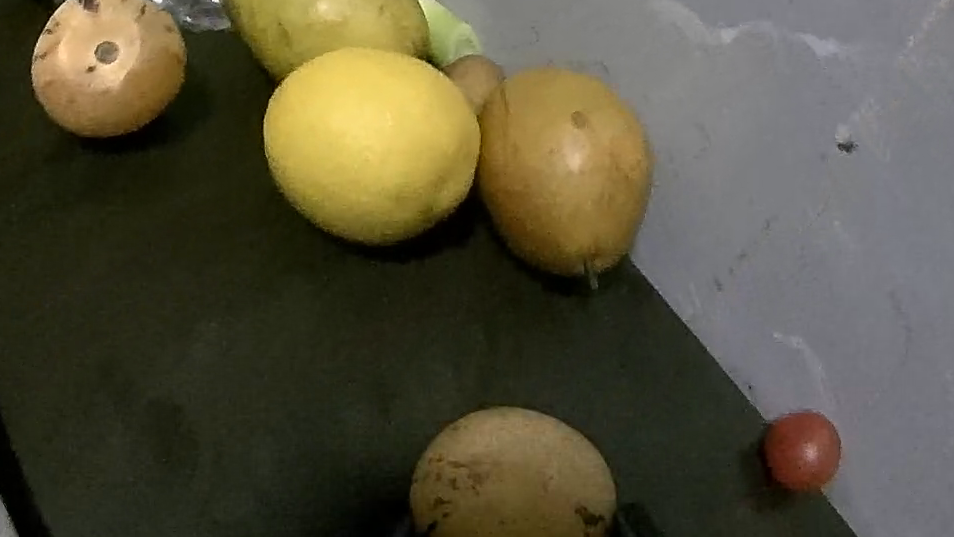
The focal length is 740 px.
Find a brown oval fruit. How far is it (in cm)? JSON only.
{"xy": [565, 169], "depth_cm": 19.9}
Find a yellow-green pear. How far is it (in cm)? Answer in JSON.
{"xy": [325, 14], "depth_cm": 20.6}
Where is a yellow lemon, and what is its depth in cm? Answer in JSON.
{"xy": [370, 144], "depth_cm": 18.4}
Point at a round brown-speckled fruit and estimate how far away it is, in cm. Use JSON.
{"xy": [513, 507], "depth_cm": 14.1}
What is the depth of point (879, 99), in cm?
16.4
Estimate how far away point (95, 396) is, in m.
0.17
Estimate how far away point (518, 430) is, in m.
0.15
